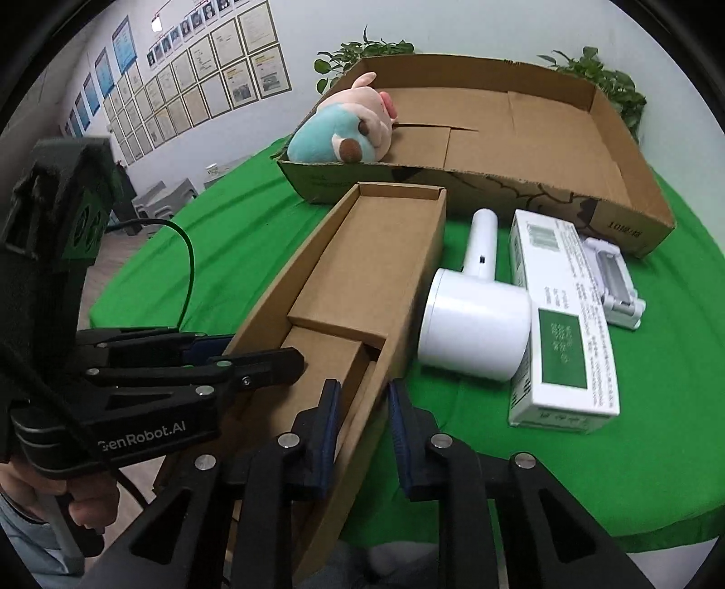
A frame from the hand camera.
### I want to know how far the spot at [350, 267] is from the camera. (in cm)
17.8 cm

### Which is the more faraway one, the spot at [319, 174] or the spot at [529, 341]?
the spot at [319, 174]

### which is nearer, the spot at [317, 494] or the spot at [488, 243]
the spot at [317, 494]

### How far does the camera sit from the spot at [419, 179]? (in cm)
23.8 cm

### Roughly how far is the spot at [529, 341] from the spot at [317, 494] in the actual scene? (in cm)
13.0 cm

